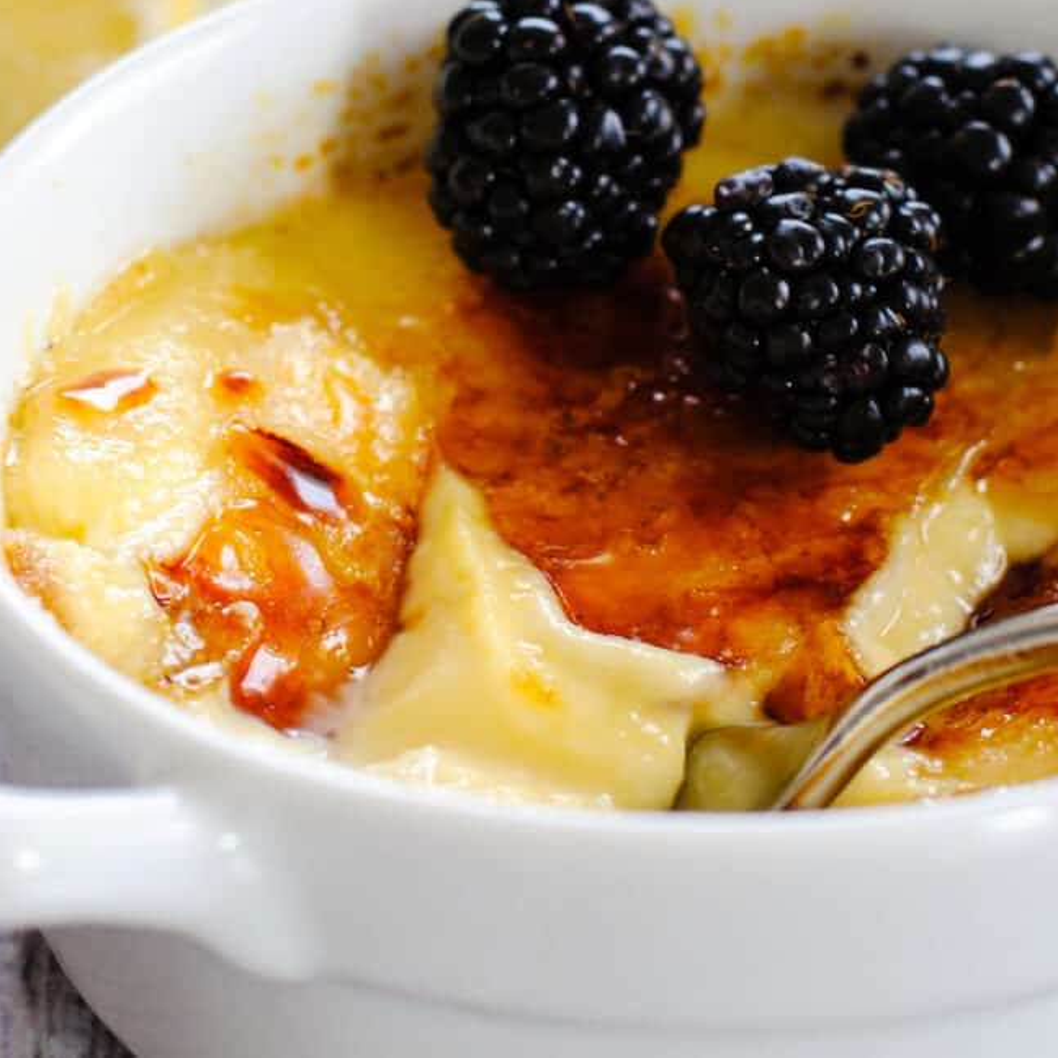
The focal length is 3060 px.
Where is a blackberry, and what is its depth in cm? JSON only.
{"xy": [818, 300], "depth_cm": 24.9}
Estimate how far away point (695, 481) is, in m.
0.26
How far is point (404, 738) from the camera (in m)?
0.24
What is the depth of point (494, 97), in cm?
26.6
